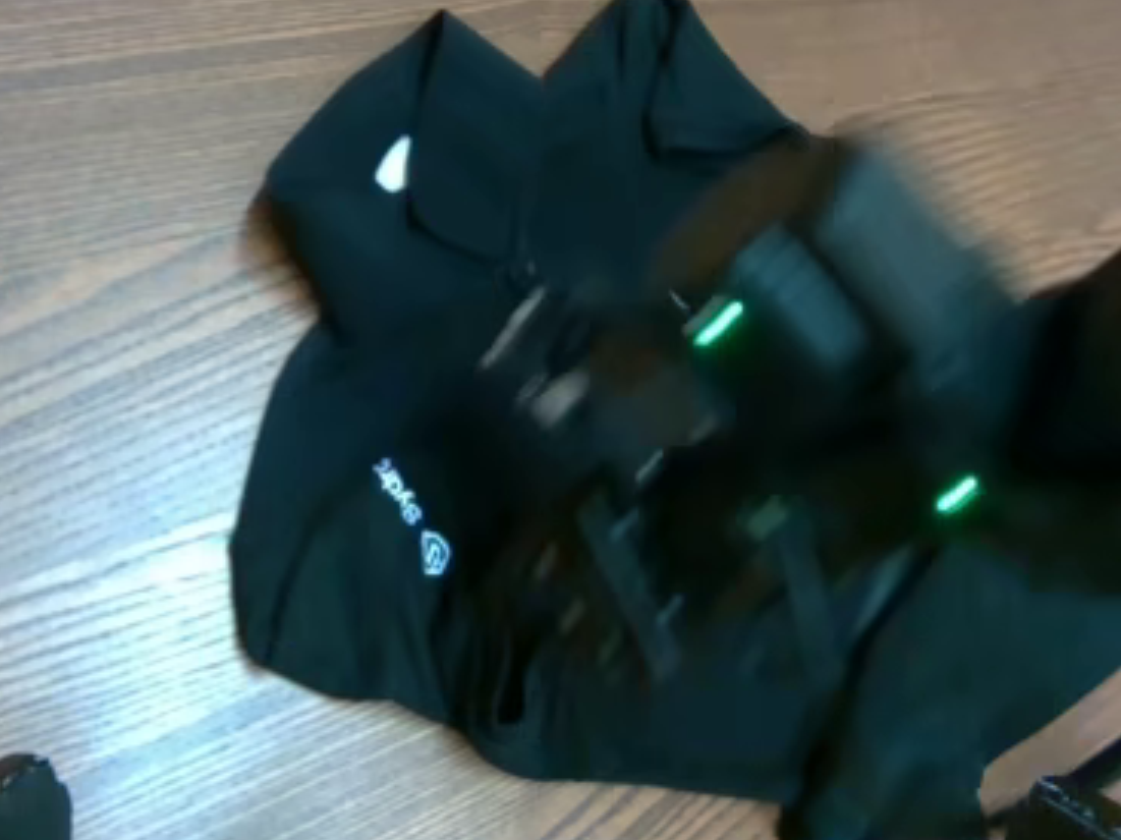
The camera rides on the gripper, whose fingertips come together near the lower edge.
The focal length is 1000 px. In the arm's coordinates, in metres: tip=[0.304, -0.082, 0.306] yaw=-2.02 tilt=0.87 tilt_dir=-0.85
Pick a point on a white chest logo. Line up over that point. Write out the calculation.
White chest logo: pixel (435, 551)
Going straight down, the gripper lands at: (182, 799)
Gap right in the image ~ 0.090 m
Gap up in the image ~ 0.102 m
Image right, in the arm's axes = (cos(yaw), sin(yaw)) = (cos(-2.02), sin(-2.02)) = (-0.434, -0.901)
Image up, in the arm's axes = (-sin(yaw), cos(yaw)) = (0.901, -0.434)
Move = gap right * image right + gap up * image up = 0.090 * (-0.434, -0.901) + 0.102 * (0.901, -0.434) = (0.053, -0.125) m
New position = tip + move = (0.304, -0.082) + (0.053, -0.125) = (0.357, -0.207) m
Distance to move = sqrt(0.053**2 + (-0.125)**2) = 0.136 m
Lined up before the move (within 0.02 m)? 0.136 >= 0.02, so no
